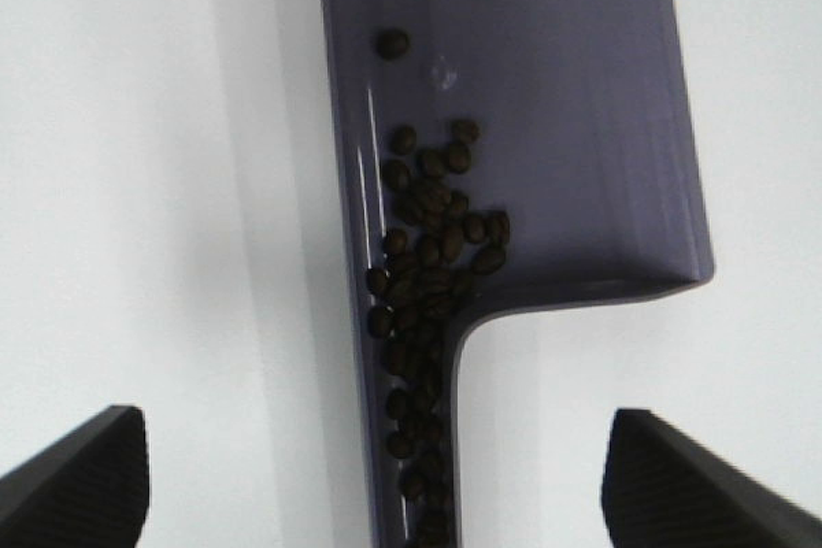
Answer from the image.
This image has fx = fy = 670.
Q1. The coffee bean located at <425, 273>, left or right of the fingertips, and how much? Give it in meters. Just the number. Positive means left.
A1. -0.018

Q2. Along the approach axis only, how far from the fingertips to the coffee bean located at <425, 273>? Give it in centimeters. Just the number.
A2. 12.5

